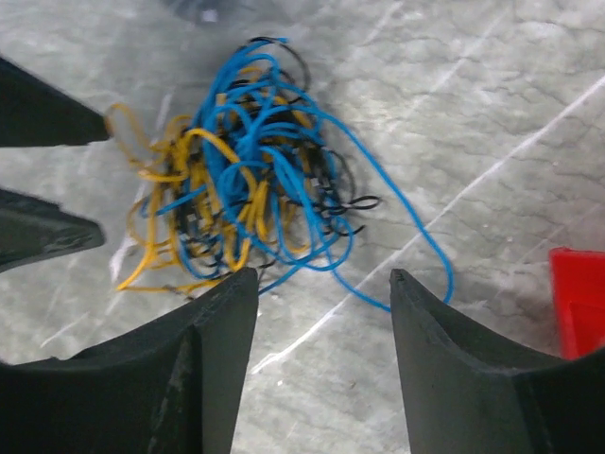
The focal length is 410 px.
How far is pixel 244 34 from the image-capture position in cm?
18.9

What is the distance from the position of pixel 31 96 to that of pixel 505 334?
0.20 meters

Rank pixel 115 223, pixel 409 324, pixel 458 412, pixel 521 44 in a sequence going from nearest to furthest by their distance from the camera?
pixel 458 412 → pixel 409 324 → pixel 521 44 → pixel 115 223

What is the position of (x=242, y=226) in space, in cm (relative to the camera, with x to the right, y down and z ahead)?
(-2.3, 0.0, 16.3)

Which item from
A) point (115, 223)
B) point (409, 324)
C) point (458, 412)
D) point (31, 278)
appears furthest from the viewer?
point (31, 278)

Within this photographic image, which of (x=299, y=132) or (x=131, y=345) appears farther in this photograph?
(x=299, y=132)

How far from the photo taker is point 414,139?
16.5cm

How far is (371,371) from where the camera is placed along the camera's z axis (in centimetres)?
18.6

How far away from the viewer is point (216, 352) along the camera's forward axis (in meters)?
0.10

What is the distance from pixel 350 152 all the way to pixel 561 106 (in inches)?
3.25

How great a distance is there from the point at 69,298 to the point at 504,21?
0.27 metres

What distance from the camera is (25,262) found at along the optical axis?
14.6 cm

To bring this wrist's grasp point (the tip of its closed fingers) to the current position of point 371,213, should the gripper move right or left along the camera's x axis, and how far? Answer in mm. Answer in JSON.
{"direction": "right", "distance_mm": 23}

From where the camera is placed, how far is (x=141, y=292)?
23.5 cm

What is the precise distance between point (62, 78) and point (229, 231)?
14.6 centimetres

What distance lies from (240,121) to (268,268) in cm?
7.2

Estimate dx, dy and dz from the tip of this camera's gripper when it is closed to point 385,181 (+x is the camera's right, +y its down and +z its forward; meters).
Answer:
(0.028, -0.037, 0.023)

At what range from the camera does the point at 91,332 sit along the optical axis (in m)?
0.26

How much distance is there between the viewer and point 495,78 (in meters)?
0.15

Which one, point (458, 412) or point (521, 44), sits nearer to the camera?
point (458, 412)

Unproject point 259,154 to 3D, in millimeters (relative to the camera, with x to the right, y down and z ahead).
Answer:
(-16, -28, 158)

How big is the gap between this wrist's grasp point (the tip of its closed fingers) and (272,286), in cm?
5.6

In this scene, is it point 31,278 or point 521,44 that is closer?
point 521,44

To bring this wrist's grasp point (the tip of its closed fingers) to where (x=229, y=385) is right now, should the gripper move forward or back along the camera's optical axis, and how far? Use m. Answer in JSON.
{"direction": "back", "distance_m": 0.035}

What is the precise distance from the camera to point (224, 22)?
0.19m

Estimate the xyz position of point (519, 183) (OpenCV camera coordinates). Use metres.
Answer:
(0.084, -0.017, 0.151)

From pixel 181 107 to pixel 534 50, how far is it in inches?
6.24
